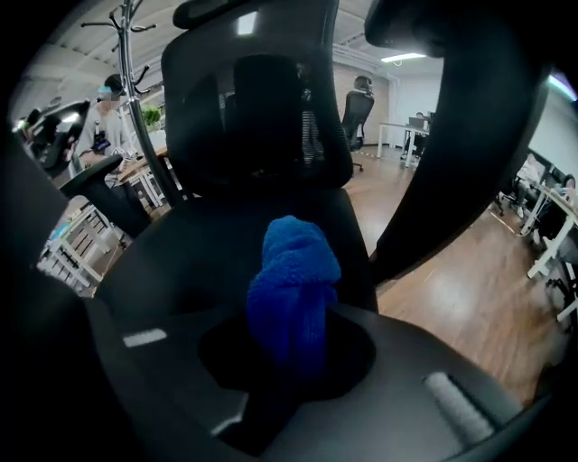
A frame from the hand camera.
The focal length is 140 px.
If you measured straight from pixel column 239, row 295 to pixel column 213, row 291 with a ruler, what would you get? 0.040 metres
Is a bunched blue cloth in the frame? yes
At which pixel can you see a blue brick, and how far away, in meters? can't see any blue brick
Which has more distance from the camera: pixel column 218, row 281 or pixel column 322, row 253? pixel column 218, row 281
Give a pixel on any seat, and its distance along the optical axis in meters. column 207, row 243, 0.223 metres
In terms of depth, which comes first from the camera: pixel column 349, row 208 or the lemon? no lemon visible
